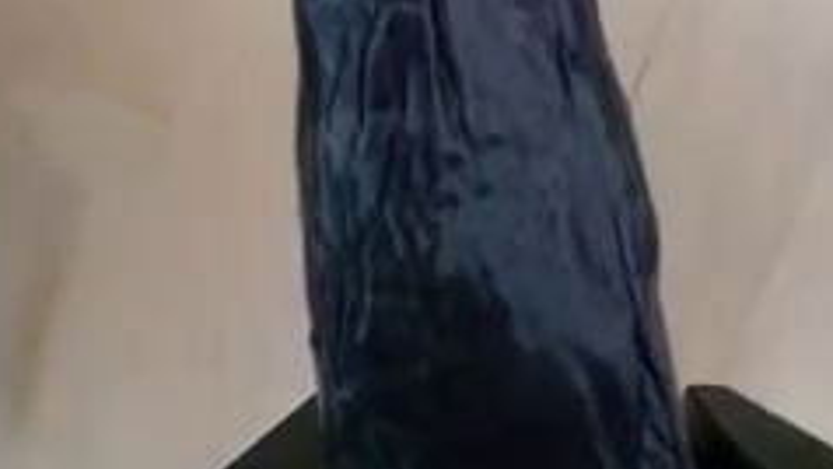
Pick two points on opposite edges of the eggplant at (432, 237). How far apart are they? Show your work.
Actual size ≈ 2.6 cm
Endpoints: (306, 249), (652, 219)
Apparent size = √((652 - 306)² + (249 - 219)²) = 347 px
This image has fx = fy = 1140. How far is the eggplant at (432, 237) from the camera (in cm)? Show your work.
Depth = focal length × actual size / apparent size = 1140 × 2.6 / 347 = 8.5 cm
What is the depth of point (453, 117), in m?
0.083
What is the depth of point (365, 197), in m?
0.083
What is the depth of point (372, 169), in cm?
8.3
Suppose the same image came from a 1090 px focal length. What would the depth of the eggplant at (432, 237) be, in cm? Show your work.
Depth = focal length × actual size / apparent size = 1090 × 2.6 / 347 = 8.2 cm
